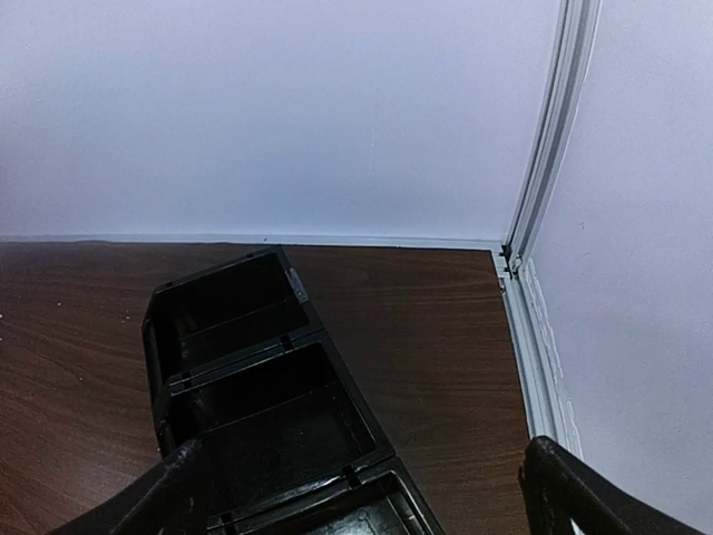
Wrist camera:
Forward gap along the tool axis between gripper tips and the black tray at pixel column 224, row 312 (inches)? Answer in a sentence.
The gripper's remaining advance to be level with the black tray at pixel column 224, row 312 is 11.1 in.
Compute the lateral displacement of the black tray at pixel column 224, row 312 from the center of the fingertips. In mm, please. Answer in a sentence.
To line the gripper up with the black tray at pixel column 224, row 312, it needs to move 155 mm to the left.
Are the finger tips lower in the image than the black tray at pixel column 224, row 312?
Yes.
